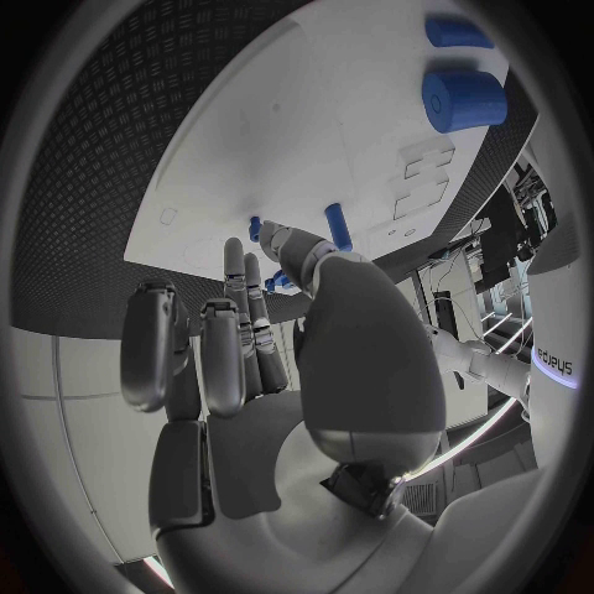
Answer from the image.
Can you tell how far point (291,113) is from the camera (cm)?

7.9 cm

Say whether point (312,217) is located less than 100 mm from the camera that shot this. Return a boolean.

False

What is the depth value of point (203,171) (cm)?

9.5 cm

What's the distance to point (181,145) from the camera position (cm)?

7.2 cm

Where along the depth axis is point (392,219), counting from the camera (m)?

0.210 m

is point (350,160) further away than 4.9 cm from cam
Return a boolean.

True

